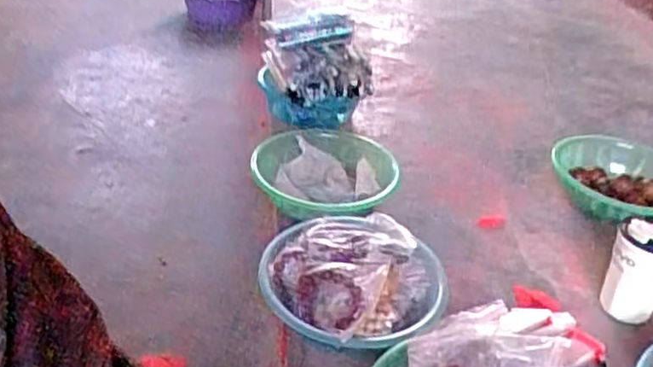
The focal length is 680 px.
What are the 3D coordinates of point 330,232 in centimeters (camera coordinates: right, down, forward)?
(0.5, 6.9, 96.5)

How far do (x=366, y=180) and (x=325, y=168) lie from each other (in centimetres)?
9.0

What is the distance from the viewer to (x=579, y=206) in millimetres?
1194

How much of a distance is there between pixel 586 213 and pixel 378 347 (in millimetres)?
580

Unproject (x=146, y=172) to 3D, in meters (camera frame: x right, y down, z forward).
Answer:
(-0.441, -0.026, 1.666)

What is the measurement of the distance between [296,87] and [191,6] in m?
1.40

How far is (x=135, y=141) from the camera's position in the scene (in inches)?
70.02

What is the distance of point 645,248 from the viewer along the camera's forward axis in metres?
0.87

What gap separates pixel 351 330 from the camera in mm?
816

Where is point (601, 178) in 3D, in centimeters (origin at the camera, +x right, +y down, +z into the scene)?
(48.2, -0.8, 119.2)

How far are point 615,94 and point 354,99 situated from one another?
0.88 meters

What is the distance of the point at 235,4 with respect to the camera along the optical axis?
254.9 cm

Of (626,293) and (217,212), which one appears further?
(217,212)

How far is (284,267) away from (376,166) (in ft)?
1.10

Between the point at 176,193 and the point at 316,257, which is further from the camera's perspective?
the point at 176,193

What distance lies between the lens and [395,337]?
78.8cm

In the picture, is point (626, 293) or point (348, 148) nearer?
point (626, 293)

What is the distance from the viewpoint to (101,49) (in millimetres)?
2280

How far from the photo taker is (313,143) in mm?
1267

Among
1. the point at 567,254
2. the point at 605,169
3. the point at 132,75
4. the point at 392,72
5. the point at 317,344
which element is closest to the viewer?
the point at 317,344

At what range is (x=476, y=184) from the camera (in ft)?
3.95

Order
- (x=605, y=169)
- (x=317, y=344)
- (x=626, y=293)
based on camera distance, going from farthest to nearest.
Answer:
(x=605, y=169)
(x=626, y=293)
(x=317, y=344)

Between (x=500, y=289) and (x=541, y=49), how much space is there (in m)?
1.27
